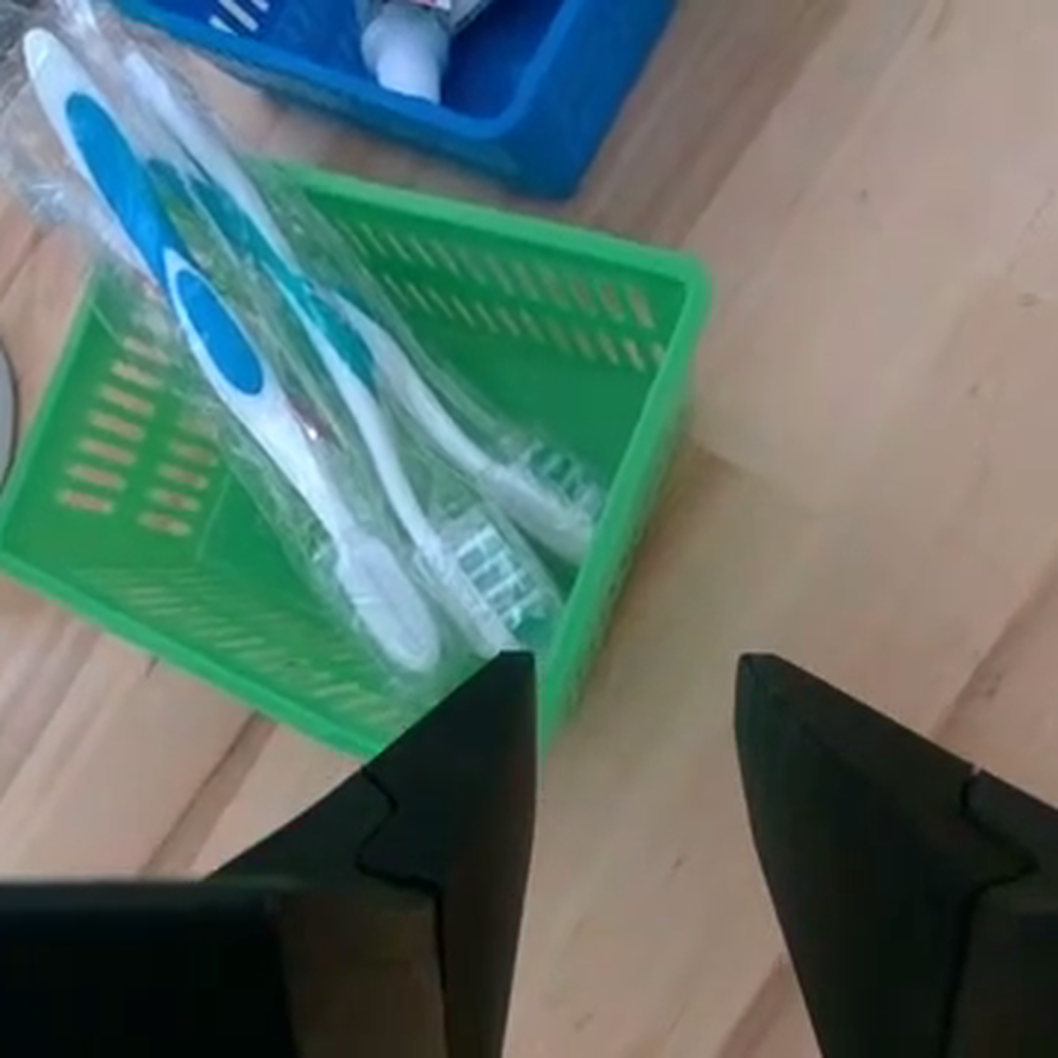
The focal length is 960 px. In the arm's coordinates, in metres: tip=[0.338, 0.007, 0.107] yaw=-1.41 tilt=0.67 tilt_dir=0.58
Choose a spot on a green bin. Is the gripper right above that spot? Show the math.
Green bin: at (618, 351)
Going straight down, the gripper lands at: (758, 743)
Gap right in the image ≈ -0.025 m
Gap up in the image ≈ 0.089 m
Image right, in the arm's axes = (cos(yaw), sin(yaw)) = (cos(-1.41), sin(-1.41)) = (0.160, -0.987)
Image up, in the arm's axes = (-sin(yaw), cos(yaw)) = (0.987, 0.160)
Move = gap right * image right + gap up * image up = -0.025 * (0.160, -0.987) + 0.089 * (0.987, 0.160) = (0.084, 0.039) m
Goal = tip + move = (0.338, 0.007) + (0.084, 0.039) = (0.422, 0.046) m
Length of the move = sqrt(0.084^2 + 0.039^2) = 0.093 m
Lined up (within 0.02 m)? 0.093 >= 0.02, so no
